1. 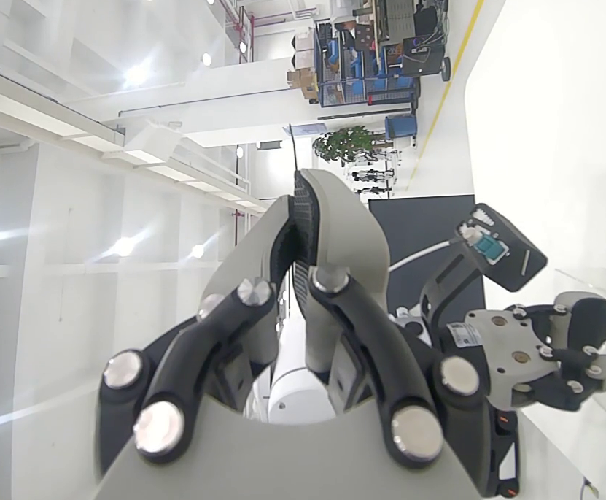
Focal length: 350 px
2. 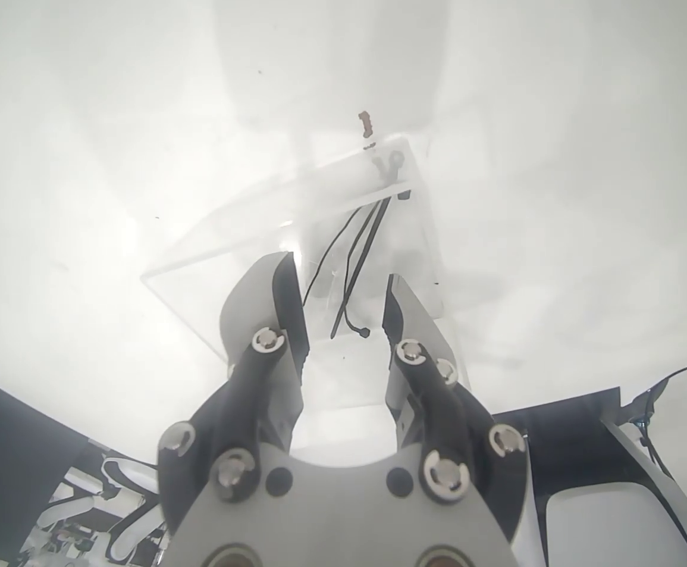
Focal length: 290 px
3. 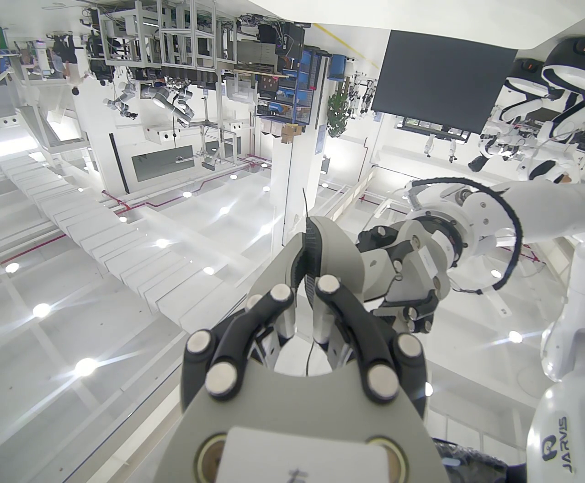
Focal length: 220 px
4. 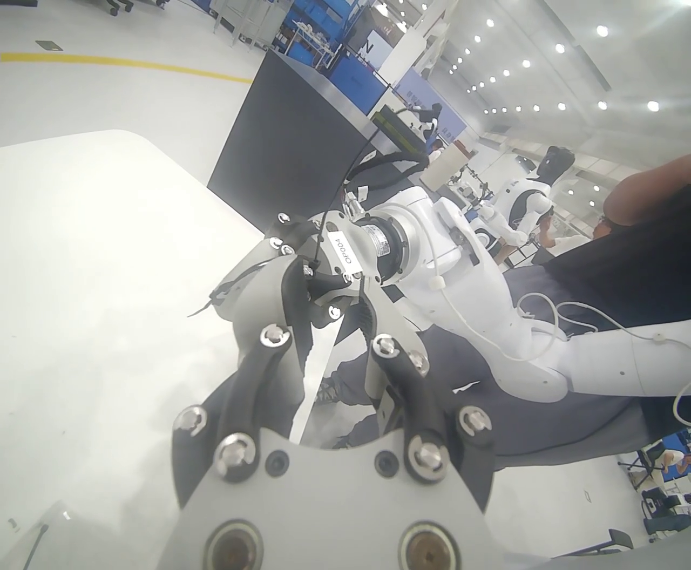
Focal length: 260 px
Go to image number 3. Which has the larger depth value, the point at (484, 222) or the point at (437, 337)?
The point at (437, 337).
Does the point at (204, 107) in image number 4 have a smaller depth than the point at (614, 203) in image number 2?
Nope.
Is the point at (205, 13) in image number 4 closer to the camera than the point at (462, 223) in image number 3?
Nope.
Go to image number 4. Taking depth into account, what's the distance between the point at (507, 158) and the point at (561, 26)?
Roughly 7.4 ft.
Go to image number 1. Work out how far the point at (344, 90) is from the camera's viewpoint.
Roughly 13.7 ft.
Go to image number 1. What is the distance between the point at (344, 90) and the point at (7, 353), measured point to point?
Roughly 14.5 ft.
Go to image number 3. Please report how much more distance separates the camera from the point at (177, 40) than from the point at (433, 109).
Roughly 5.0 ft.
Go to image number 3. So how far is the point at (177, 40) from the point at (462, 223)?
Roughly 14.3 ft.
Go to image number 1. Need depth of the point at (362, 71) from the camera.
Roughly 13.2 ft.
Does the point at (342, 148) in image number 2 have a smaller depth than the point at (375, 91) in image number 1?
Yep.
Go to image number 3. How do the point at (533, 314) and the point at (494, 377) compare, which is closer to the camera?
The point at (494, 377).
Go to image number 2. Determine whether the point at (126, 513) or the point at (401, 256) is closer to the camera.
The point at (401, 256).
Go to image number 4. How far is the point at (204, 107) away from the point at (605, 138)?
Roughly 20.8 ft.
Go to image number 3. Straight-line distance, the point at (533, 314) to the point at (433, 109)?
Roughly 16.6 ft.
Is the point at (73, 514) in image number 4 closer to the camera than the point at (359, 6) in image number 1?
Yep.
